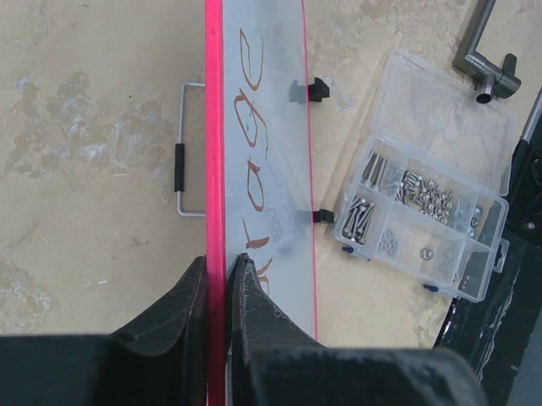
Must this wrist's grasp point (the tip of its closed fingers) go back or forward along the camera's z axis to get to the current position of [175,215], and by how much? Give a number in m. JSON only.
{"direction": "forward", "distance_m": 0.244}

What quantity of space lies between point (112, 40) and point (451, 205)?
456 mm

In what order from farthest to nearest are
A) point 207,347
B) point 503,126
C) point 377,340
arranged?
point 503,126, point 377,340, point 207,347

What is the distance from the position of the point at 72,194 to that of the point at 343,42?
377mm

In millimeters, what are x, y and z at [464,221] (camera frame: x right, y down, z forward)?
(239, 23, 468)

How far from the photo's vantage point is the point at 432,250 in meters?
0.45

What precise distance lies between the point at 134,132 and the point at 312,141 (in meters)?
0.21

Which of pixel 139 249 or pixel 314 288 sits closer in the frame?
pixel 139 249

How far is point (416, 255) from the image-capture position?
45.5cm

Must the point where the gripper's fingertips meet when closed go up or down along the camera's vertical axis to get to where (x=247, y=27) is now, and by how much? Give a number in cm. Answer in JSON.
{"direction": "up", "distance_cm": 10.8}

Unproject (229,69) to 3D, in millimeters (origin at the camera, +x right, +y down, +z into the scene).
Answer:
(-16, -51, 138)

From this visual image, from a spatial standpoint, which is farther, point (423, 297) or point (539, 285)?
point (539, 285)

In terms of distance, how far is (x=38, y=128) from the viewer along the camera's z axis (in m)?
0.36

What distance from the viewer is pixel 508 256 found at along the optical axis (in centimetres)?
49.4

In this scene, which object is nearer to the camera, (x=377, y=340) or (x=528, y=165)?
(x=377, y=340)

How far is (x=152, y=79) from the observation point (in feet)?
1.32

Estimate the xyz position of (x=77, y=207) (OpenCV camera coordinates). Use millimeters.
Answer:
(-203, 5, 364)

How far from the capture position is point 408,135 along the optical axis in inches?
19.08

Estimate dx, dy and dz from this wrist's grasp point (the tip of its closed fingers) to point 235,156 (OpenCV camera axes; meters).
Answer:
(0.005, -0.043, -0.007)

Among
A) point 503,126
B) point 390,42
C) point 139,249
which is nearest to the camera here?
point 139,249

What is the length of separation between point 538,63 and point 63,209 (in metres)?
0.67

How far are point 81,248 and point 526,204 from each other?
1.831ft

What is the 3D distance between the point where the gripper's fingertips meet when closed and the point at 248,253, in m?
0.01

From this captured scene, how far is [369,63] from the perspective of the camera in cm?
48.4

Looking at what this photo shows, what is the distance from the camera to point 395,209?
17.70 inches

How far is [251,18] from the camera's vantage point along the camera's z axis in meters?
0.18

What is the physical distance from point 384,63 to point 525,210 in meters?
0.27
